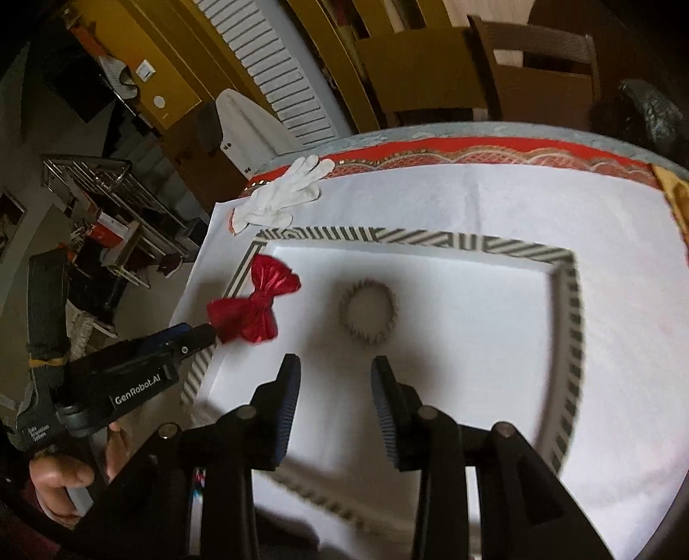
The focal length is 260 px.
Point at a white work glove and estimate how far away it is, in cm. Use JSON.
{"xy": [282, 193], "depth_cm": 38.1}
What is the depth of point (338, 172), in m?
0.368
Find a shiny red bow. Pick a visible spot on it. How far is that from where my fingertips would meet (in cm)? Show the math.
Where the fingertips would meet: at (335, 367), depth ≈ 12.9 cm
Shiny red bow: at (252, 307), depth ≈ 26.7 cm
Ahead = object depth - fingertip depth = 26.7 - 12.9 = 13.8 cm
Right of the fingertips ≈ -8.5 cm
Down from the fingertips ≈ -2.3 cm
Distance = √(ahead² + right² + down²) = √(13.8² + (-8.5)² + (-2.3)²) = 16.4 cm
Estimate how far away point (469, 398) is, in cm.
16.4
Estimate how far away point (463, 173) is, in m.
0.270
